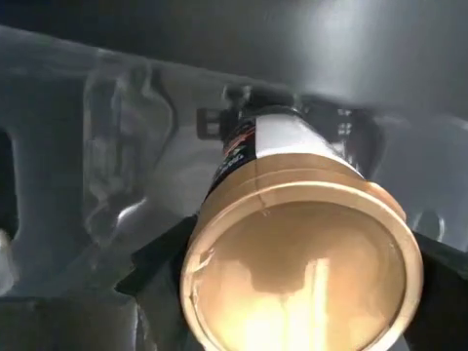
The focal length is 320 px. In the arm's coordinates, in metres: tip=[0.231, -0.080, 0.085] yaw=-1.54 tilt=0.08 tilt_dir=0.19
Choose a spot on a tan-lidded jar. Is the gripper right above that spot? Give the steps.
Tan-lidded jar: pixel (298, 268)
Where the gripper would land: (288, 230)
Error right in the image ≈ 0.000 m
Error up in the image ≈ 0.003 m
Image right, in the arm's axes = (cos(yaw), sin(yaw)) = (cos(-1.54), sin(-1.54)) = (0.031, -1.000)
Image up, in the arm's axes = (-sin(yaw), cos(yaw)) = (1.000, 0.031)
Move = error right × image right + error up × image up = 0.000 × (0.031, -1.000) + 0.003 × (1.000, 0.031) = (0.003, 0.000) m
Target = tip + move = (0.231, -0.080) + (0.003, 0.000) = (0.234, -0.080) m
Length of the move = √(0.003² + 0.000²) = 0.003 m
Lined up (within 0.02 m)? 0.003 < 0.02, so yes
